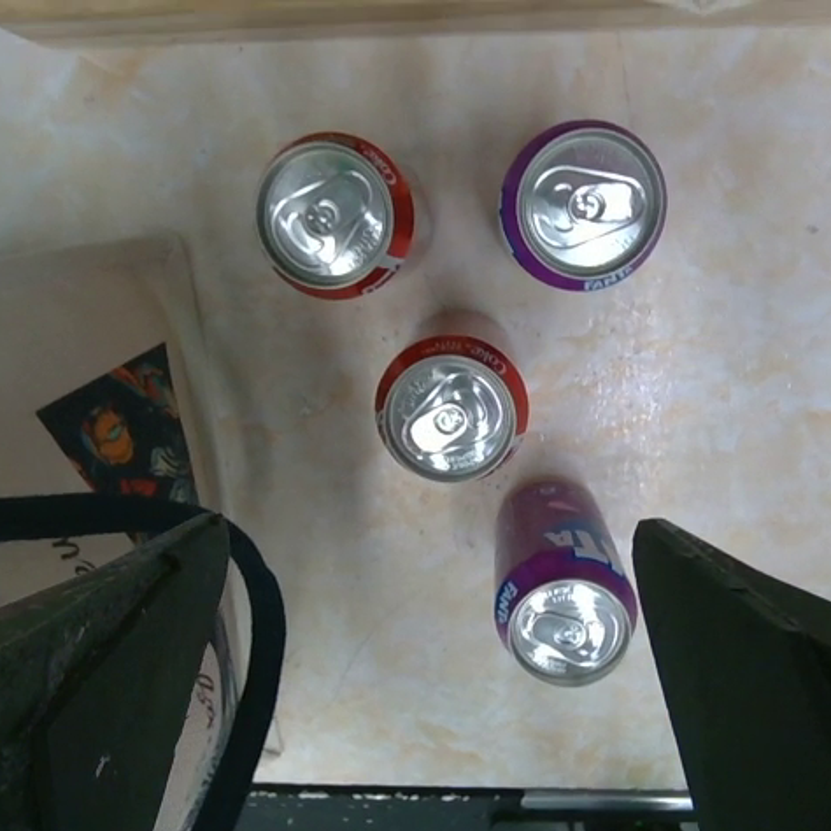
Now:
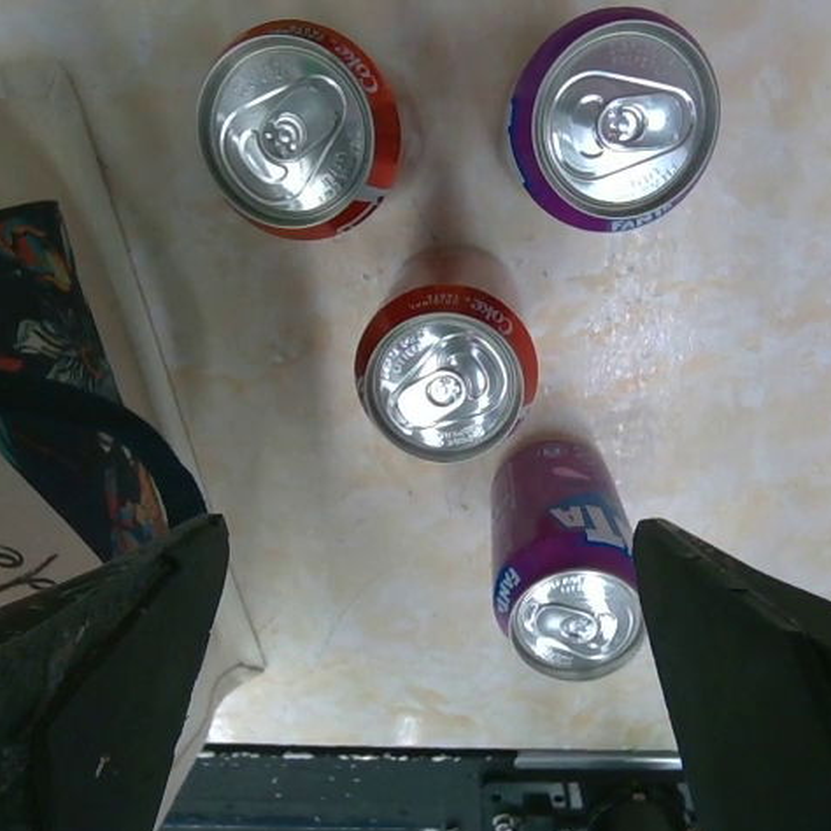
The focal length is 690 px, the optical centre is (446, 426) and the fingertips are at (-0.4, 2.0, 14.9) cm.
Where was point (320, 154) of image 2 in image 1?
[350, 231]
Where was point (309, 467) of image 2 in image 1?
[331, 508]
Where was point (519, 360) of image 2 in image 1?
[512, 395]
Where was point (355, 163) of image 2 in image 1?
[377, 238]
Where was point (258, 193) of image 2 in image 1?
[299, 261]
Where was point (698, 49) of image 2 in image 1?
[644, 149]
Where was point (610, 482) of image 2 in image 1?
[600, 517]
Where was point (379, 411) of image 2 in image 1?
[395, 439]
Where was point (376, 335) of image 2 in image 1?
[392, 376]
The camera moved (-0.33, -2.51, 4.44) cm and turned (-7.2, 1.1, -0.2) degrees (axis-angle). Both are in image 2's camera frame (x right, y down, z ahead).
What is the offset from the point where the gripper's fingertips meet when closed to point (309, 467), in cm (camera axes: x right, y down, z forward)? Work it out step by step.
Match in image 1: (331, 508)
Lens distortion: small
Without the rotation = (331, 508) rotated by (7.2, -1.1, 0.2) degrees = (318, 421)
Shift in y = 421 − 467 = -46 px
Pixels from centre = 421 − 426 = -5 px
Depth = (focal length × move down − pixels from centre × move ahead) ÷ shift = (690 × (-2.51) − (-5) × 4.44) ÷ (-46) = (-1731.9 − (-22.2)) ÷ (-46) = -1709.7 ÷ (-46) = 37.2 cm
Right of the camera = (x − centre x) × depth ÷ focal length = (309 − 446) × 37.2 ÷ 690 = -7.4 cm
Down from the camera = (y − centre y) × depth ÷ focal length = (467 − 426) × 37.2 ÷ 690 = 2.2 cm
Offset = (right, down, depth) − fingertips = (-7.4, 2.2, 37.2) − (-0.4, 2.0, 14.9) = (-7.0, 0.2, 22.3) cm
Would closing now pinch that exact spot? no
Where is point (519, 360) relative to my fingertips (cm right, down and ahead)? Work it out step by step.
Match in image 1: (512, 395)
Lens distortion: small
Without the rotation = (512, 395) rotated by (7.2, -1.1, 0.2) degrees = (500, 307)
Shift in y = 307 − 360 = -53 px
Pixels from centre = 307 − 426 = -119 px
Depth = (focal length × move down − pixels from centre × move ahead) ÷ shift = (690 × (-2.51) − (-119) × 4.44) ÷ (-53) = (-1731.9 − (-528.36)) ÷ (-53) = -1203.54 ÷ (-53) = 22.7 cm
Right of the camera = (x − centre x) × depth ÷ focal length = (519 − 446) × 22.7 ÷ 690 = 2.4 cm
Down from the camera = (y − centre y) × depth ÷ focal length = (360 − 426) × 22.7 ÷ 690 = -2.2 cm
Offset = (right, down, depth) − fingertips = (2.4, -2.2, 22.7) − (-0.4, 2.0, 14.9) = (2.8, -4.2, 7.8) cm
Would closing now pinch that exact spot? no
